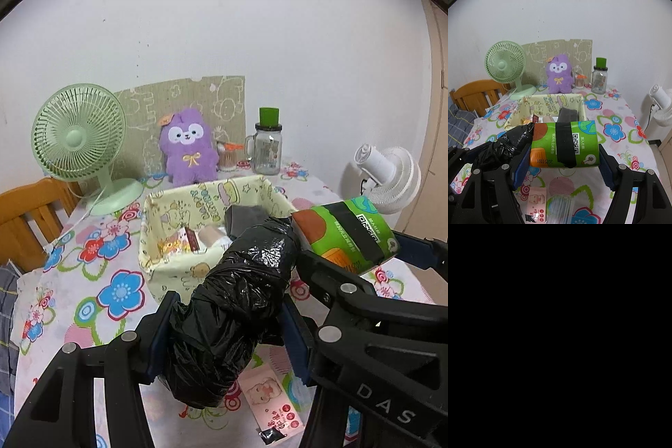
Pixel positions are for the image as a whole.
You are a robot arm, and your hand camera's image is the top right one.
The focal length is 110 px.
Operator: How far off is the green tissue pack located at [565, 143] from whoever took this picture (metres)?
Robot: 0.103
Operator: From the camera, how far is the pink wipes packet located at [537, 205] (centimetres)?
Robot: 15.3
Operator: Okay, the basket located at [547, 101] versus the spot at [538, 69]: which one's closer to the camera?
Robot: basket located at [547, 101]
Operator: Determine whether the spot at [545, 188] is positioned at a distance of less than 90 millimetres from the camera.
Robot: No
